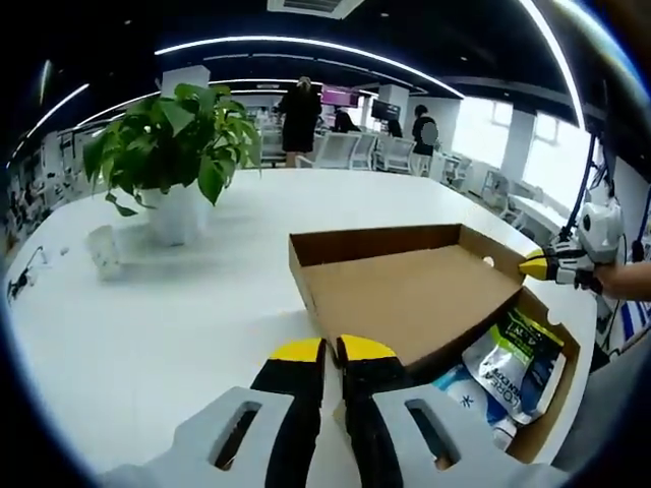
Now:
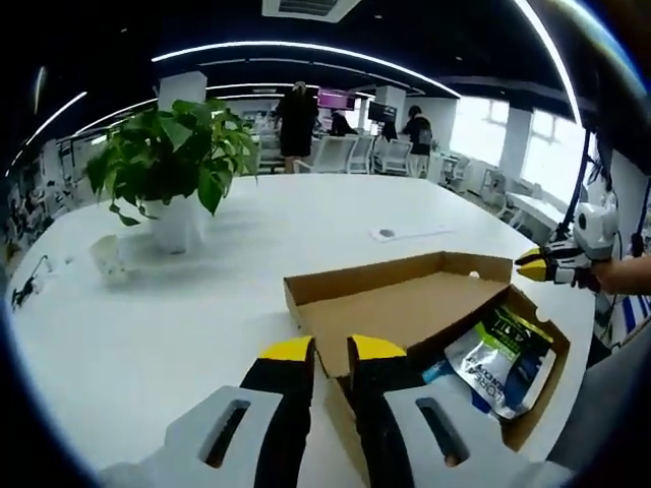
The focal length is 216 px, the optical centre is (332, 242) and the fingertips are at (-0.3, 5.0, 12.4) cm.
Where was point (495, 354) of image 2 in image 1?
[510, 358]
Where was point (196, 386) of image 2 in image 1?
[197, 390]
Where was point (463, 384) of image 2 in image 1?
[480, 390]
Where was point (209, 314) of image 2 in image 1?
[209, 311]
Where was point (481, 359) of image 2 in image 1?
[497, 363]
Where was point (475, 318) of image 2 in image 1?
[490, 321]
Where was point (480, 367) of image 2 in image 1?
[496, 372]
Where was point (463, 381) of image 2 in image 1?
[480, 387]
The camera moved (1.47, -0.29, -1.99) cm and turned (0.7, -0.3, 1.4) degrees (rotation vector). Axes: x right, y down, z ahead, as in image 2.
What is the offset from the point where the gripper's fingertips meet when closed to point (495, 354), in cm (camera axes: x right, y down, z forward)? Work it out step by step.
Same point in image 1: (510, 358)
Lens distortion: too large to triangulate
Depth ≈ 16.7 cm
Right of the camera ≈ 18.6 cm
Down from the camera ≈ 12.8 cm
Offset = (right, down, depth) − fingertips = (18.6, 12.8, 16.7) − (-0.3, 5.0, 12.4) = (18.9, 7.8, 4.3) cm
Is that point where the fingertips would close? no
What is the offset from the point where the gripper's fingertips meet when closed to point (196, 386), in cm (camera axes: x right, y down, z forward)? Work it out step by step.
Same point in image 1: (197, 390)
Lens distortion: too large to triangulate
Depth ≈ 16.6 cm
Right of the camera ≈ -15.5 cm
Down from the camera ≈ 16.5 cm
Offset = (right, down, depth) − fingertips = (-15.5, 16.5, 16.6) − (-0.3, 5.0, 12.4) = (-15.2, 11.5, 4.2) cm
Is that point where the fingertips would close? no
